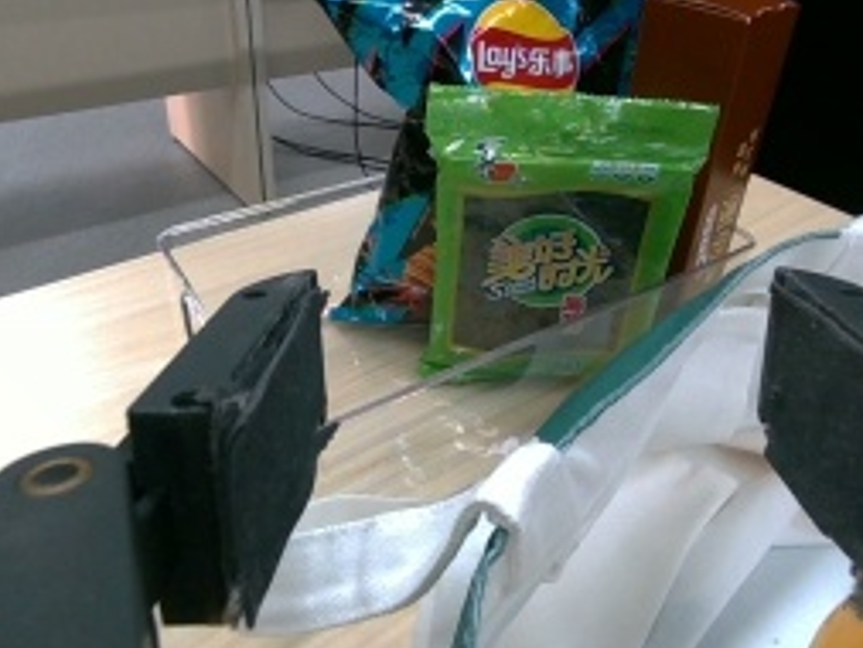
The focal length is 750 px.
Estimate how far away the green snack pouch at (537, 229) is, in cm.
32.3
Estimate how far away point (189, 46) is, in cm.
148.3
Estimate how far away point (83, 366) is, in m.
0.37
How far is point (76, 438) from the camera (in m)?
0.34
